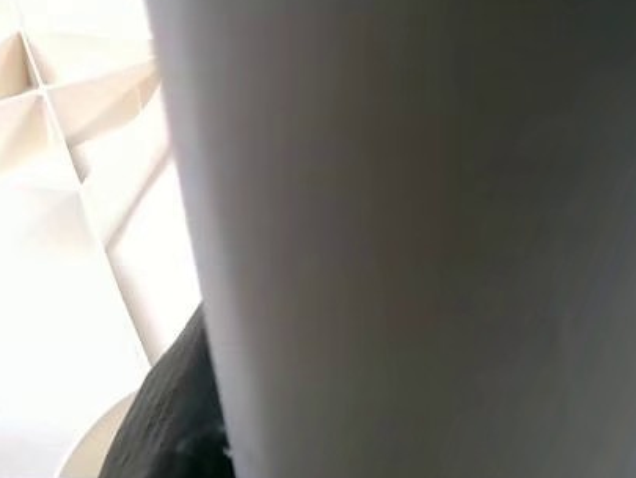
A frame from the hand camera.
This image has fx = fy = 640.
**Question:** How much distance separates the camera from the point at column 313, row 261?
(A) 56 mm
(B) 102 mm
**Answer:** A

**Question:** Range to the point at column 533, row 400?
(A) 55 mm
(B) 39 mm
**Answer:** A

**Question:** distance from camera to the point at column 547, row 395?
(A) 81 mm
(B) 180 mm
(C) 55 mm
(D) 121 mm
**Answer:** C

